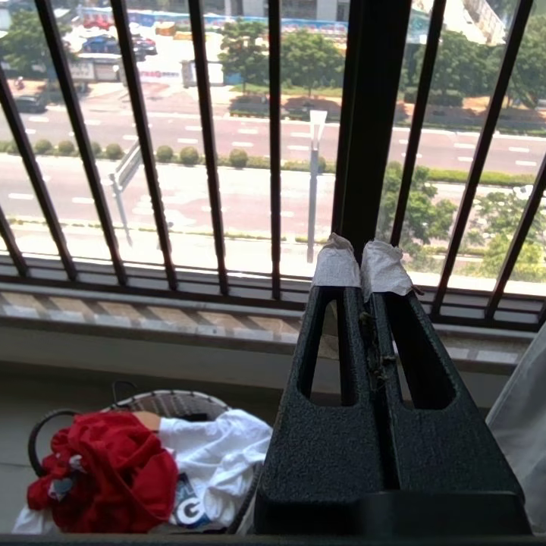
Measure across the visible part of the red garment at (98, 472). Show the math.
Physical size ≈ 19.9 cm
Opposite edges: (47, 472), (177, 472)
Size in the image = 177 - 47 = 130 px
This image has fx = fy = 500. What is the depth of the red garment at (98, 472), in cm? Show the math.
Depth = focal length · physical size / size in the image = 500 · 19.9 / 130 = 76.5 cm
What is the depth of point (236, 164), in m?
1.002
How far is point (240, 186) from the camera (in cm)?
103.9
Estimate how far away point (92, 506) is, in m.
0.750
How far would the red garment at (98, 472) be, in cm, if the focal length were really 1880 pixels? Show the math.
Depth = focal length · physical size / size in the image = 1880 · 19.9 / 130 = 287.8 cm
